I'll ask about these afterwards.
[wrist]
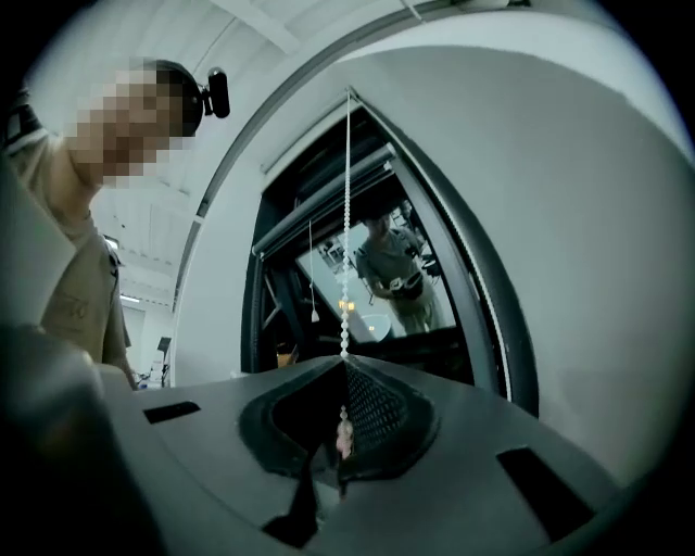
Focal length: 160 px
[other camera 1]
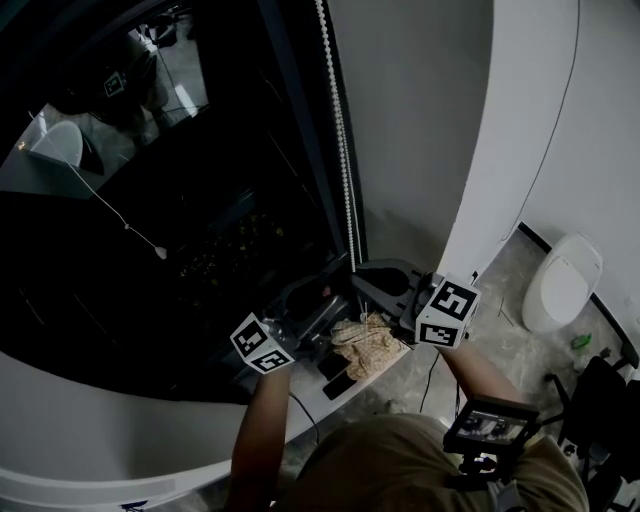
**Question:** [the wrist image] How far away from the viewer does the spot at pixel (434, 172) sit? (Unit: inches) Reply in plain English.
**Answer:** Close to 10.8 inches.

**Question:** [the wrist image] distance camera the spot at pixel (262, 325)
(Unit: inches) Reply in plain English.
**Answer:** It's about 25.3 inches away.

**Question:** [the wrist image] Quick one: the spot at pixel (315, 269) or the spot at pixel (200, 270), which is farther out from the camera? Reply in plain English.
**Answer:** The spot at pixel (315, 269) lies farther out.

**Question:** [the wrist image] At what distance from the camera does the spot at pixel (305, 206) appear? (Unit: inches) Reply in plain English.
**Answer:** Roughly 21.8 inches from the viewpoint.

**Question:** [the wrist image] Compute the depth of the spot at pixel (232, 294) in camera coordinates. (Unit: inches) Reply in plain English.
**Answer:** 23.6 inches.

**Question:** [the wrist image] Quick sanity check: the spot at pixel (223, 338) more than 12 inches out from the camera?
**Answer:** Yes

